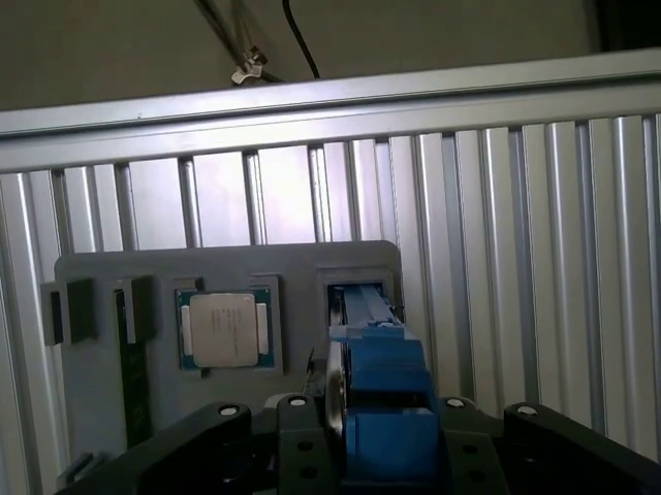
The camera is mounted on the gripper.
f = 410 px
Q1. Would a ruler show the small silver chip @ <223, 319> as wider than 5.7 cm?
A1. Nope.

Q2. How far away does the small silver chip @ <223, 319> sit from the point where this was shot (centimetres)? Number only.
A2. 22.7

